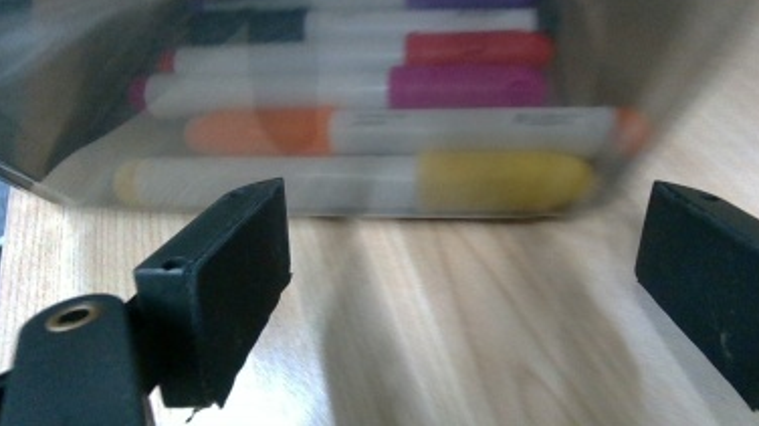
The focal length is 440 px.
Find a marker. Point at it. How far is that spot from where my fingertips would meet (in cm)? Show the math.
Where the fingertips would meet: pixel (453, 208), depth ≈ 11.2 cm
Marker: pixel (445, 182), depth ≈ 12.2 cm
Ahead = object depth - fingertip depth = 12.2 - 11.2 = 1.0 cm
Right of the fingertips ≈ -0.2 cm
Down from the fingertips ≈ -0.7 cm
Straight-line distance = √(ahead² + right² + down²) = √(1.0² + (-0.2)² + (-0.7)²) = 1.2 cm
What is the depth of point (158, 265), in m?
0.061
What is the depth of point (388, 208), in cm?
12.6
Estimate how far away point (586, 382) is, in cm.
10.3
